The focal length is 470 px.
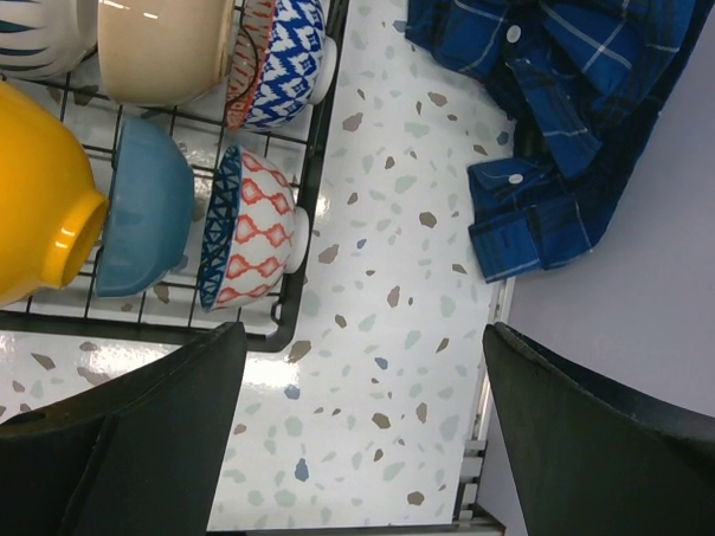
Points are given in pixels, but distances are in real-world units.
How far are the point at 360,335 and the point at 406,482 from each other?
0.515ft

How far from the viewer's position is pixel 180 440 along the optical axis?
0.320 feet

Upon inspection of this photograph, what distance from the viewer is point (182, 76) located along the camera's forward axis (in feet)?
0.924

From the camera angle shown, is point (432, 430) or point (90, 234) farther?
point (432, 430)

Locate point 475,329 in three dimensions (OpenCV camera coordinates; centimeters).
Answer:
(11.9, 6.2, 46.8)

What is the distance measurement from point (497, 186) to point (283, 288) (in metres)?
0.217

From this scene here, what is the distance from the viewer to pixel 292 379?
410mm

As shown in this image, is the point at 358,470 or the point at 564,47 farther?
the point at 358,470

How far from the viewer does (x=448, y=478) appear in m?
0.468

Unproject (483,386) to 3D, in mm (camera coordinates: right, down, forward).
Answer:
(134, 126, 492)

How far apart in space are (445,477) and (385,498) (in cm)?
6.7

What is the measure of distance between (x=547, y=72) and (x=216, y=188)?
259 millimetres

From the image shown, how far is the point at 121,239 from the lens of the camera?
25.5 centimetres

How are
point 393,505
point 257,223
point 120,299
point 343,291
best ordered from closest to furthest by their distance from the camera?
point 257,223, point 120,299, point 343,291, point 393,505

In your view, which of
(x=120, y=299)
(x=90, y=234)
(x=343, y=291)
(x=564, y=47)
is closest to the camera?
(x=90, y=234)

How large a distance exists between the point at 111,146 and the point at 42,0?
0.389ft

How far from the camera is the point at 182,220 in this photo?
0.282 meters

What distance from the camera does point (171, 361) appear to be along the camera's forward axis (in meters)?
0.106

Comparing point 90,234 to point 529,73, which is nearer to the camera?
point 90,234

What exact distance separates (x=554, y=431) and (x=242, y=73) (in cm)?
35.8

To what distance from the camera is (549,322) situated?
0.466 meters

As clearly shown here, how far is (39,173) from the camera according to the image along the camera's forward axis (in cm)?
20.0

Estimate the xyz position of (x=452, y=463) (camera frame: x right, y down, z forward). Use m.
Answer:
(0.097, 0.199, 0.469)
